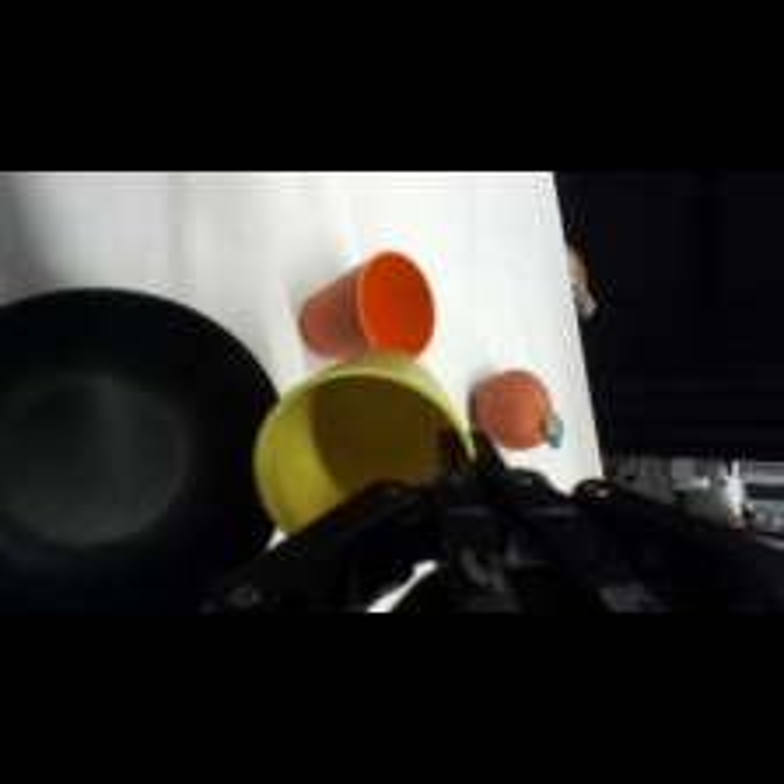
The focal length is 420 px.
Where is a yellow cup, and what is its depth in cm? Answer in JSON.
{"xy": [365, 421], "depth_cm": 20.6}
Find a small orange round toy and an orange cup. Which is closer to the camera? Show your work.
Small orange round toy: at (516, 411), depth ≈ 45.4 cm
Orange cup: at (386, 299), depth ≈ 35.1 cm
Comparison: 35.1 < 45.4
Answer: orange cup
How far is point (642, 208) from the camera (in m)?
1.054
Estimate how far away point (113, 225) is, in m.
0.257
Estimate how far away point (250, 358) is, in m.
0.241
